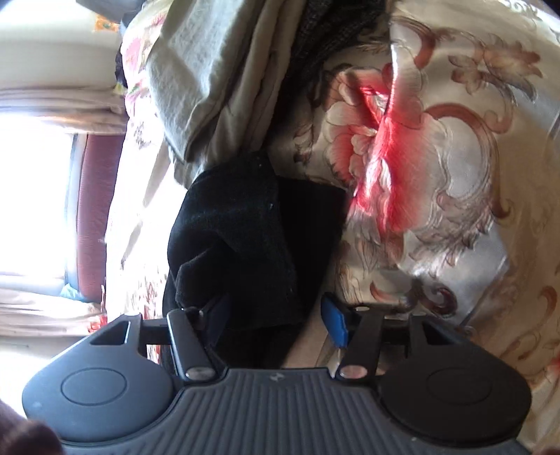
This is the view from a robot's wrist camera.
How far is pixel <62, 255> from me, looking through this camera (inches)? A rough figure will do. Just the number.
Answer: 79
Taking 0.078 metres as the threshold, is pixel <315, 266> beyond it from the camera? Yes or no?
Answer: yes
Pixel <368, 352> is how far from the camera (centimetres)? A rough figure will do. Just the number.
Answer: 6
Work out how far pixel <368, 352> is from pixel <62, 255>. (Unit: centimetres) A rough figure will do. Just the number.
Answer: 296
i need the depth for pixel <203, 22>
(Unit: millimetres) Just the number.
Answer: 146
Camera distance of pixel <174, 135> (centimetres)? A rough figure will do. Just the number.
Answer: 17
